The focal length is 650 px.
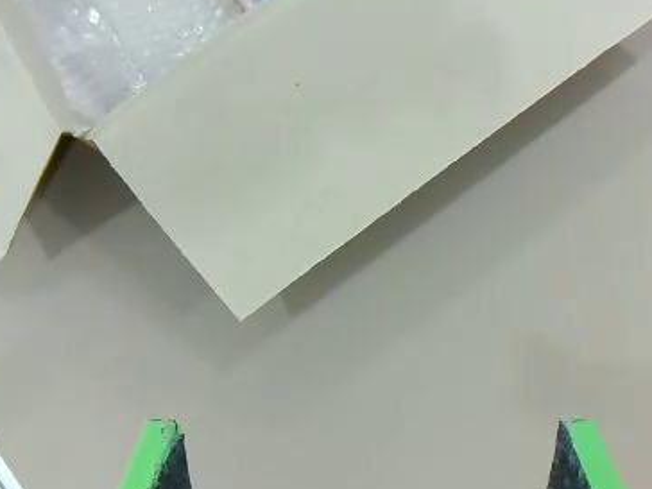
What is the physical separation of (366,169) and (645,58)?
0.742ft

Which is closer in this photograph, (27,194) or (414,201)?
(27,194)

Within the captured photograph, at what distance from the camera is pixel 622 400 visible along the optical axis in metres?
0.37

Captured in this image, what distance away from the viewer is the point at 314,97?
334 millimetres

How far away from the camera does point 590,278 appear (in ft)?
1.26

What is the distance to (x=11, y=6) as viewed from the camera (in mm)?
359

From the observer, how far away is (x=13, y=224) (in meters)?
0.36

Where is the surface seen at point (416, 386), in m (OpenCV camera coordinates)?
(0.055, 0.086, 0.387)

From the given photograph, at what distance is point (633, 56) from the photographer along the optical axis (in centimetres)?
40.2

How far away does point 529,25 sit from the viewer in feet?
1.13

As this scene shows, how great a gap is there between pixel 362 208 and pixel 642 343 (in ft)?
0.66

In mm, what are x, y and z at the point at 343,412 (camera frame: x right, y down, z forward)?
(10, 103, 388)

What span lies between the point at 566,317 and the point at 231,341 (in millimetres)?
211

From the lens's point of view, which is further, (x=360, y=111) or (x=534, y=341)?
(x=534, y=341)

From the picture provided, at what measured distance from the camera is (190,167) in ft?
1.09

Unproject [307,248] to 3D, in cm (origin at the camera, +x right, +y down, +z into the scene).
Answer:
(-1.0, 0.2, 34.8)

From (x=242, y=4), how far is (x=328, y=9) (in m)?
0.11

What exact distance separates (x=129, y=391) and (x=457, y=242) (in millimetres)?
231

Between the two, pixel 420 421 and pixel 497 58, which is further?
pixel 420 421

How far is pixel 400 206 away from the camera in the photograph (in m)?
0.40

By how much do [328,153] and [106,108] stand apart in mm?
157
